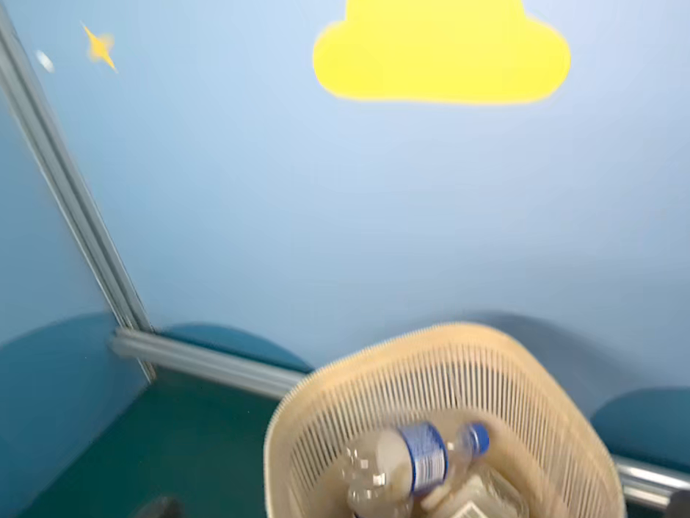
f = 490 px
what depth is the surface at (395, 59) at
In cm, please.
The depth is 45.3cm.
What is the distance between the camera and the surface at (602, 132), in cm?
The surface at (602, 132) sits about 39.7cm away.
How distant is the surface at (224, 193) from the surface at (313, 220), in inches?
Somewhere around 5.1in.
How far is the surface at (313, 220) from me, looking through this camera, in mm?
It's 619mm away.
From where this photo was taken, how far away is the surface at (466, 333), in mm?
It's about 471mm away.
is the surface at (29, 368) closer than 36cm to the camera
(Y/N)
N
